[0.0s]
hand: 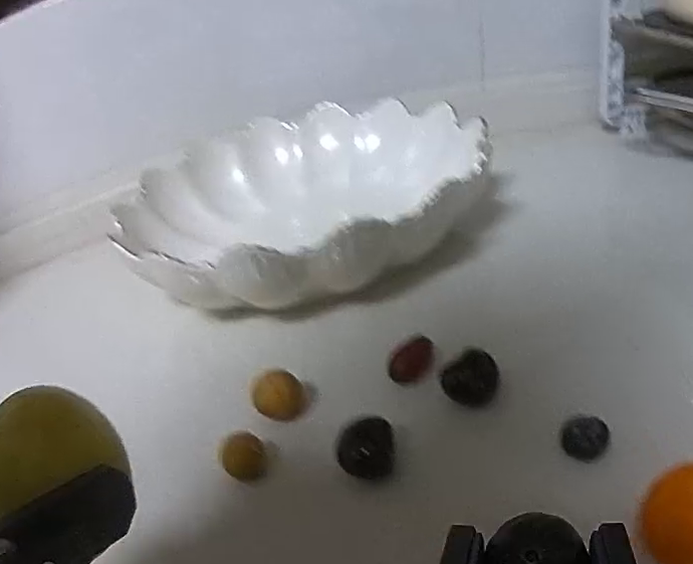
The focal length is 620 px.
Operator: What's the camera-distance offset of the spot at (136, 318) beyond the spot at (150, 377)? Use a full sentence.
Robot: The spot at (136, 318) sits deeper in the scene than the spot at (150, 377), by 6.9 cm.
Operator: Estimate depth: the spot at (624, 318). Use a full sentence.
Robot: The depth of the spot at (624, 318) is 32.8 cm.
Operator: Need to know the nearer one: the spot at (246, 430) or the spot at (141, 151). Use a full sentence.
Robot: Of the two, the spot at (246, 430) and the spot at (141, 151), the one nearest the camera is the spot at (246, 430).
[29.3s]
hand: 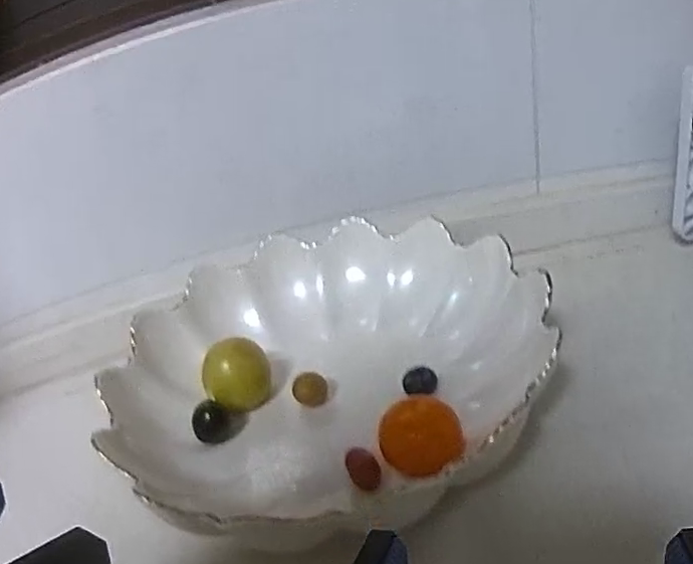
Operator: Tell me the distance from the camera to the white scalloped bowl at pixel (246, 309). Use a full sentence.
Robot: In this image, the depth of the white scalloped bowl at pixel (246, 309) is roughly 46.5 cm.
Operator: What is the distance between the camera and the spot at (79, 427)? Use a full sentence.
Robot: In this image, the depth of the spot at (79, 427) is roughly 45.2 cm.
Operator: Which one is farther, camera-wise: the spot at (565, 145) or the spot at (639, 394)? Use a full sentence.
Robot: Of the spot at (565, 145) and the spot at (639, 394), the one farther from the camera is the spot at (565, 145).
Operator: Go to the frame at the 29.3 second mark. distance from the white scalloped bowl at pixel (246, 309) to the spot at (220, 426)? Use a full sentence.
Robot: The vector from the white scalloped bowl at pixel (246, 309) to the spot at (220, 426) has a length of 11.2 cm.
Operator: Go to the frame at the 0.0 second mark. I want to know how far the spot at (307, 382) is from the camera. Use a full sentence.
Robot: The camera depth at the spot at (307, 382) is 33.7 cm.
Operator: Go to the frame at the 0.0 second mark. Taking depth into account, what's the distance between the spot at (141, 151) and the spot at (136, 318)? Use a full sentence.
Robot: The 3D distance between the spot at (141, 151) and the spot at (136, 318) comes to 21.6 cm.
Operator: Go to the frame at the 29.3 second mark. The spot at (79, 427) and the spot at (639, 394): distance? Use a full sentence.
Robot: The spot at (79, 427) and the spot at (639, 394) sit about 41.2 cm from each other.
